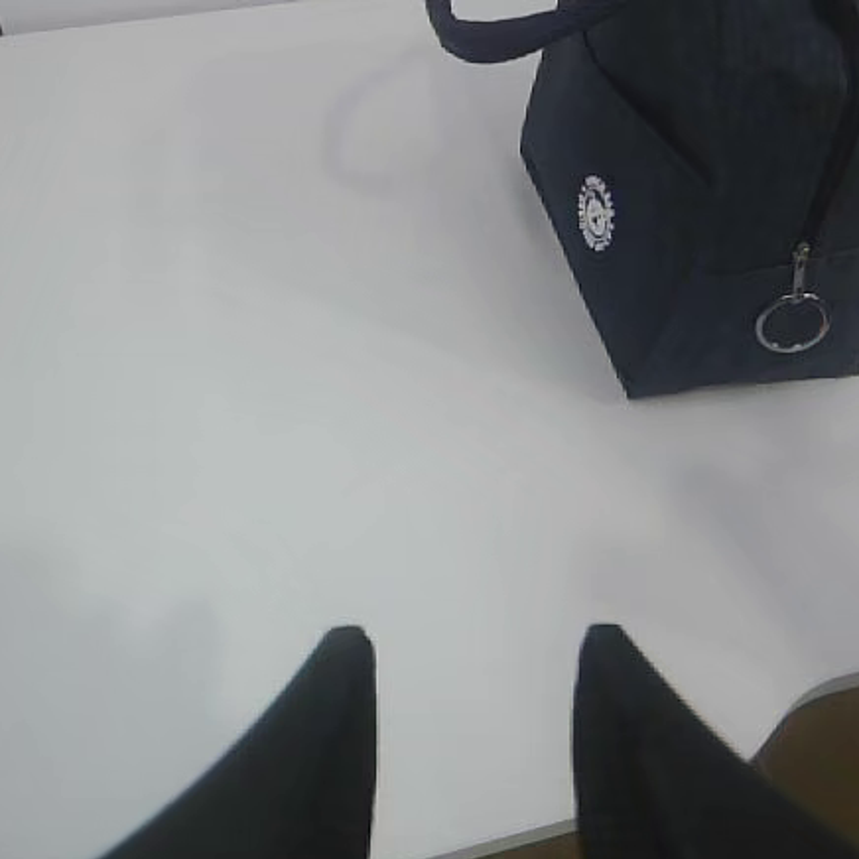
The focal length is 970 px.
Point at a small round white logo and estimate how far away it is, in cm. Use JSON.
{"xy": [594, 215], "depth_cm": 41.2}
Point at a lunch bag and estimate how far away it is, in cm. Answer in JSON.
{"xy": [714, 178], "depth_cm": 34.5}
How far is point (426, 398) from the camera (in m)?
0.419
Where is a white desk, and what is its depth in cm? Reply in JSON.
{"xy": [184, 395], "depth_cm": 41.6}
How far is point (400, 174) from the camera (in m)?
0.505
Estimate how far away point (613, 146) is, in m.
0.388
